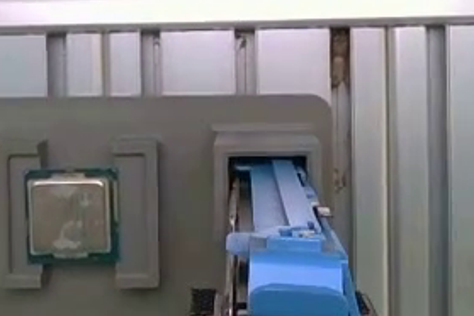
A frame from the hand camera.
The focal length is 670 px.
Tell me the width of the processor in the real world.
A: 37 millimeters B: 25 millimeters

A

